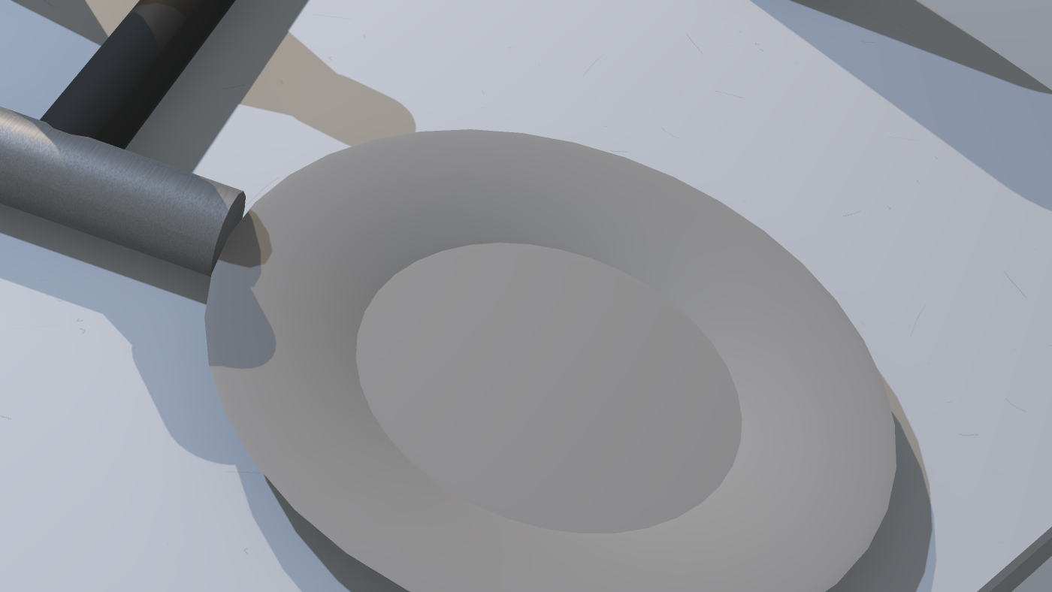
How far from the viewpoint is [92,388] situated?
453 mm

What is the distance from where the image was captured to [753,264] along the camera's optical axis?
0.544 meters

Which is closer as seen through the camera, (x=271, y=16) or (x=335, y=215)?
(x=335, y=215)

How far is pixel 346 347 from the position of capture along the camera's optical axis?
1.578 ft

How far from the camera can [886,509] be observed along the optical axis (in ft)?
1.551

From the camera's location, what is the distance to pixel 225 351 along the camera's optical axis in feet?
1.494

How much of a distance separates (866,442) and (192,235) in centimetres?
20.5

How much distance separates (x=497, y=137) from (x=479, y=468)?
139mm

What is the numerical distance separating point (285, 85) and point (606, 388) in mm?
165

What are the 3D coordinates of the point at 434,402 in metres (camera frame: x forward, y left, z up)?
(0.475, 0.026, -0.030)

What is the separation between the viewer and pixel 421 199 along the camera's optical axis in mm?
530

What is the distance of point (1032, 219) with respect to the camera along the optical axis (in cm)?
62.6

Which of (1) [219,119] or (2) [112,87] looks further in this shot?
(1) [219,119]

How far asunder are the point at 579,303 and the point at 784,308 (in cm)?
6.6

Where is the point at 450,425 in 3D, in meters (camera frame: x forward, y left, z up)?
(0.470, 0.021, -0.036)

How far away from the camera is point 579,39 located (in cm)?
64.0

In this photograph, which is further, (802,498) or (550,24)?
(550,24)
